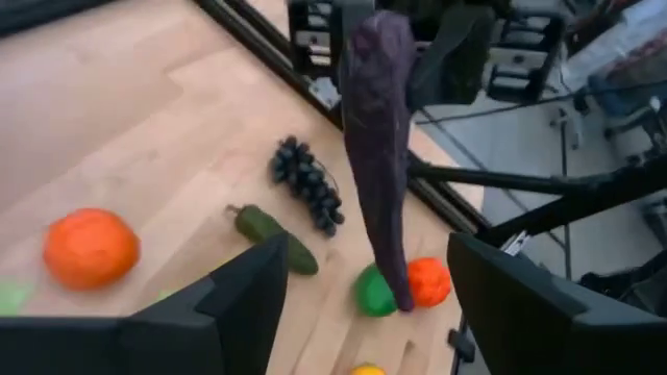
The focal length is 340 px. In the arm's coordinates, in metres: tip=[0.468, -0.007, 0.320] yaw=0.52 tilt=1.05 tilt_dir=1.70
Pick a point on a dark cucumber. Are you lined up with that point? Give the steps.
Dark cucumber: at (255, 224)
Spot straight below the gripper: (170, 359)
Offset right in the image ≈ 0.054 m
Offset up in the image ≈ 0.150 m
Image right, in the arm's axes = (cos(yaw), sin(yaw)) = (cos(0.52), sin(0.52)) = (0.868, 0.497)
Image up, in the arm's axes = (-sin(yaw), cos(yaw)) = (-0.497, 0.868)
Move = offset right × image right + offset up × image up = 0.054 × (0.868, 0.497) + 0.150 × (-0.497, 0.868) = (-0.028, 0.157) m
Goal = tip + move = (0.468, -0.007) + (-0.028, 0.157) = (0.440, 0.150) m
Distance to move = √((-0.028)² + 0.157²) = 0.159 m
Lined up (within 0.02 m)? 0.159 ≥ 0.02, so no
